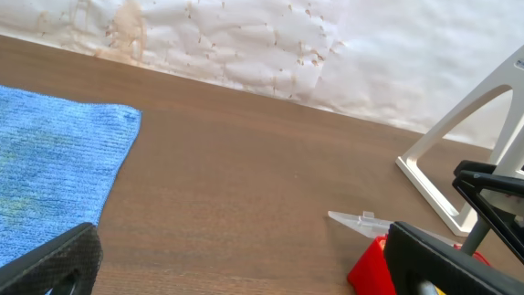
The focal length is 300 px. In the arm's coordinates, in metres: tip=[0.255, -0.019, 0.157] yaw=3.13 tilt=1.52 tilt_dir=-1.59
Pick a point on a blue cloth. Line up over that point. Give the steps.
Blue cloth: at (39, 145)
Going straight down, the gripper lands: below the image
Gap right in the image ≈ -0.195 m
Gap up in the image ≈ 0.194 m
Image right, in the arm's axes = (cos(yaw), sin(yaw)) = (cos(3.13), sin(3.13)) = (-1.000, 0.012)
Image up, in the arm's axes = (-sin(yaw), cos(yaw)) = (-0.012, -1.000)
Move = gap right · image right + gap up · image up = -0.195 · (-1.000, 0.012) + 0.194 · (-0.012, -1.000) = (0.193, -0.196) m
Goal = tip + move = (0.255, -0.019) + (0.193, -0.196) = (0.448, -0.215) m
Length of the move = √(0.193² + (-0.196)²) = 0.275 m
Already lined up (within 0.02 m)? 0.275 ≥ 0.02, so no
